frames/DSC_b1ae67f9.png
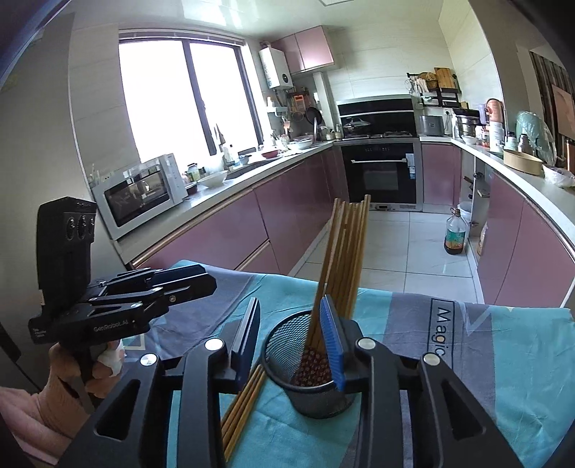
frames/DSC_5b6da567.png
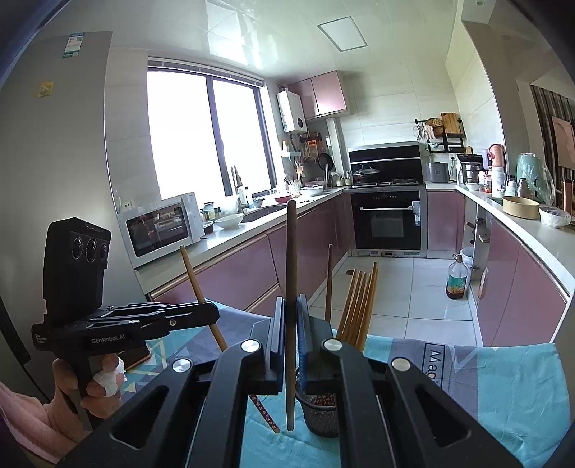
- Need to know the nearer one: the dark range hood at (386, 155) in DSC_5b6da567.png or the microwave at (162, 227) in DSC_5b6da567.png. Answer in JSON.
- {"value": "microwave"}
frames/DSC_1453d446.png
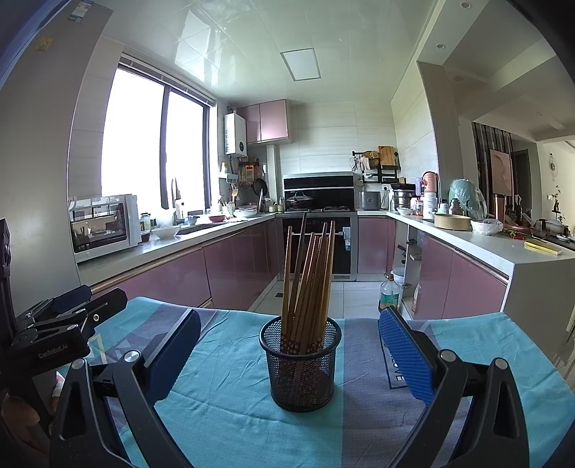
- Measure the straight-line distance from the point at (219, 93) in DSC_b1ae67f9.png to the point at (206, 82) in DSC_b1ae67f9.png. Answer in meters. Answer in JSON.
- {"value_m": 0.17}
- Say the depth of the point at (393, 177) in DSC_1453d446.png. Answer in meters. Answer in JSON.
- {"value_m": 2.33}
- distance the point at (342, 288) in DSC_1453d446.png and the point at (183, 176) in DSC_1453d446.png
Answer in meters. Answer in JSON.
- {"value_m": 1.87}
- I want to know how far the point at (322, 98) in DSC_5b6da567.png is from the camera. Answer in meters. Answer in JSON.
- {"value_m": 2.04}
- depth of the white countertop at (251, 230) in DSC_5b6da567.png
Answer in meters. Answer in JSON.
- {"value_m": 1.03}
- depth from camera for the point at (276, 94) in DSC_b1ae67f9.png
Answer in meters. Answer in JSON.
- {"value_m": 1.89}
